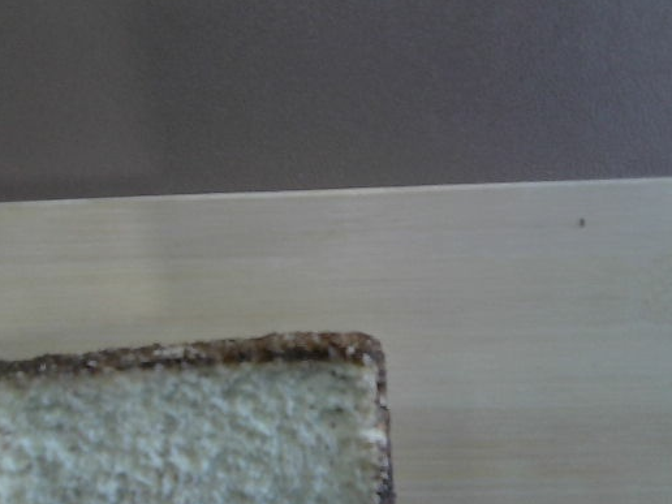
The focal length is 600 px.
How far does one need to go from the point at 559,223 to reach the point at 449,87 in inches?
1.81

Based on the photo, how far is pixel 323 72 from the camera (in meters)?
0.16

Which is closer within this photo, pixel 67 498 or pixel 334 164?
pixel 67 498

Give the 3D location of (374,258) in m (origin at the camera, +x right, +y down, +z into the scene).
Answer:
(0.010, 0.002, 0.152)

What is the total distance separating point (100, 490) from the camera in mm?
138

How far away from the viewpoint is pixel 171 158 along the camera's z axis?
0.16 metres

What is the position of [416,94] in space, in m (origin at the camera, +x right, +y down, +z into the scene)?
(0.021, -0.042, 0.164)

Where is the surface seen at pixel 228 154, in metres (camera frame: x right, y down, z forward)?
(-0.029, -0.027, 0.164)

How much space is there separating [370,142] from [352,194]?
19 millimetres

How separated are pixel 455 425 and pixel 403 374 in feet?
0.06

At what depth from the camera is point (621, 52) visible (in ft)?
0.54

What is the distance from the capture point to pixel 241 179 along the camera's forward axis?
16.4cm

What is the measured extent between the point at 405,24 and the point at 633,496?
13.4 cm

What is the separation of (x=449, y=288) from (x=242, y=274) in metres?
0.05

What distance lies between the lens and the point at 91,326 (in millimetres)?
152

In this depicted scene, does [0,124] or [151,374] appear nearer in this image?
[151,374]

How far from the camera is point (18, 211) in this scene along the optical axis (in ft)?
0.50

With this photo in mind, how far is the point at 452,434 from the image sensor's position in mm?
151

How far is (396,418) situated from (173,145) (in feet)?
0.31

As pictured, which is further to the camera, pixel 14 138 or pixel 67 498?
pixel 14 138

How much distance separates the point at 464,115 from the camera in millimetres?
164
